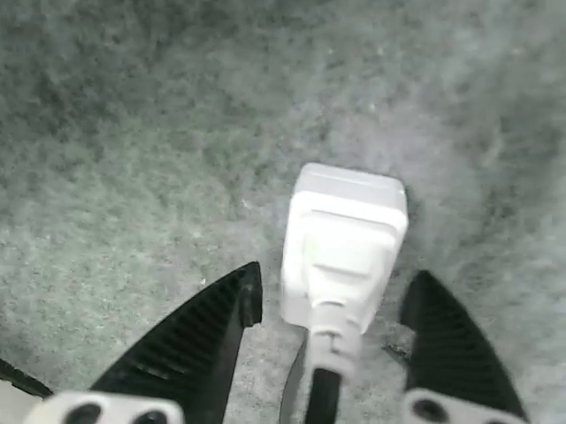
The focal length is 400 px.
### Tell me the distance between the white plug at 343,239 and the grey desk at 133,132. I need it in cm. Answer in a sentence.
The direct distance between the white plug at 343,239 and the grey desk at 133,132 works out to 6.8 cm.

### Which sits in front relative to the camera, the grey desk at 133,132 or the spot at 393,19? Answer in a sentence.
The grey desk at 133,132 and the spot at 393,19 differ in depth, and the closer of them is the spot at 393,19.

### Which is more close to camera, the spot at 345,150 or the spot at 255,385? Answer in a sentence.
In this photo, of the spot at 345,150 and the spot at 255,385, the one closer to the camera is the spot at 345,150.

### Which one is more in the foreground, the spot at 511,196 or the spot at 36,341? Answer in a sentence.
Of the two, the spot at 511,196 and the spot at 36,341, the one nearest the camera is the spot at 511,196.

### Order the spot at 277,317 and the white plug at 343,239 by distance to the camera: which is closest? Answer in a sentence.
Of the spot at 277,317 and the white plug at 343,239, the camera is closer to the white plug at 343,239.

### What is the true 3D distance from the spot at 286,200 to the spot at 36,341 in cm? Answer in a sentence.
The distance separating the spot at 286,200 and the spot at 36,341 is roughly 13.5 cm.

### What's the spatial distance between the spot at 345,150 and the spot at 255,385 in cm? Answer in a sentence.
Between the spot at 345,150 and the spot at 255,385, the distance is 11.4 cm.

